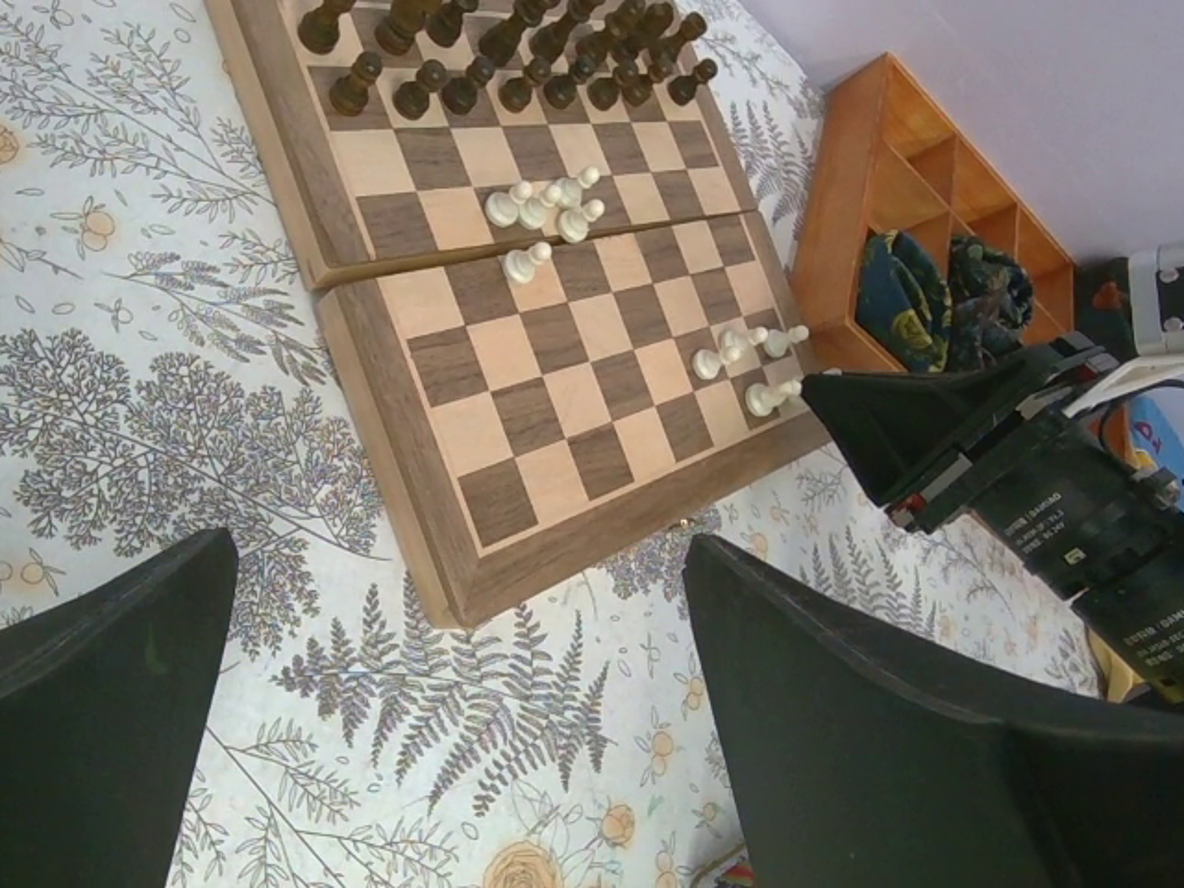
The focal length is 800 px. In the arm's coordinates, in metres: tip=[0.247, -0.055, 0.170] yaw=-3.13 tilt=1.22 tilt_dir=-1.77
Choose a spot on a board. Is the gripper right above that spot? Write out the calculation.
Board: at (550, 433)
Spot straight below the gripper: (236, 619)
Error right in the image ≈ 0.124 m
Error up in the image ≈ 0.085 m
Image right, in the arm's axes = (cos(yaw), sin(yaw)) = (cos(-3.13), sin(-3.13)) = (-1.000, -0.012)
Image up, in the arm's axes = (-sin(yaw), cos(yaw)) = (0.012, -1.000)
Move = error right · image right + error up · image up = 0.124 · (-1.000, -0.012) + 0.085 · (0.012, -1.000) = (-0.123, -0.086) m
Goal = tip + move = (0.247, -0.055) + (-0.123, -0.086) = (0.124, -0.141) m
Length of the move = √((-0.123)² + (-0.086)²) = 0.150 m
Lined up (within 0.02 m)? 0.150 ≥ 0.02, so no
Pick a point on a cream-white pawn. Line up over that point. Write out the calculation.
Cream-white pawn: at (522, 259)
Spot straight below the gripper: (236, 619)
Error right in the image ≈ 0.106 m
Error up in the image ≈ 0.162 m
Image right, in the arm's axes = (cos(yaw), sin(yaw)) = (cos(-3.13), sin(-3.13)) = (-1.000, -0.012)
Image up, in the arm's axes = (-sin(yaw), cos(yaw)) = (0.012, -1.000)
Move = error right · image right + error up · image up = 0.106 · (-1.000, -0.012) + 0.162 · (0.012, -1.000) = (-0.104, -0.163) m
Goal = tip + move = (0.247, -0.055) + (-0.104, -0.163) = (0.143, -0.218) m
Length of the move = √((-0.104)² + (-0.163)²) = 0.193 m
Already lined up (within 0.02 m)? 0.193 ≥ 0.02, so no
